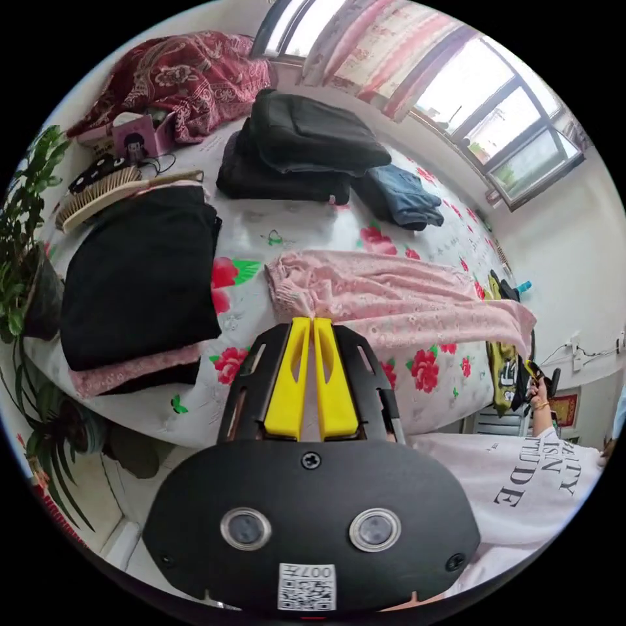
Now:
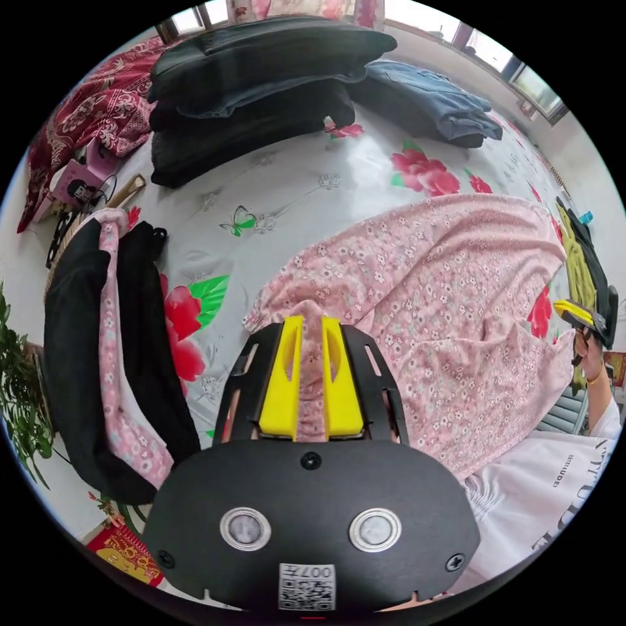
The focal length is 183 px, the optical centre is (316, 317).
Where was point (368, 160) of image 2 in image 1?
[346, 228]
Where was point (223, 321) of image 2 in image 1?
[251, 287]
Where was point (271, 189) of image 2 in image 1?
[293, 227]
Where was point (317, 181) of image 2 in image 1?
[318, 232]
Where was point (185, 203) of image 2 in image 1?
[237, 212]
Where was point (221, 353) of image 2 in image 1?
[244, 303]
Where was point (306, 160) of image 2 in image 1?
[315, 217]
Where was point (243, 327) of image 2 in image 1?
[264, 292]
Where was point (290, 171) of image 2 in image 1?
[305, 221]
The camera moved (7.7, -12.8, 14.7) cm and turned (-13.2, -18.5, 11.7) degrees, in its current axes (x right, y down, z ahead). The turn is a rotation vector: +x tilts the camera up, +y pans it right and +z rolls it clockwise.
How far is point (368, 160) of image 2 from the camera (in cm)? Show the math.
Same point in image 1: (346, 228)
Lens distortion: too large to triangulate
Estimated depth ≈ 21.7 cm
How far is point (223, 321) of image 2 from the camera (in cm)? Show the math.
Same point in image 1: (251, 287)
Lens distortion: too large to triangulate
Estimated depth ≈ 20.0 cm
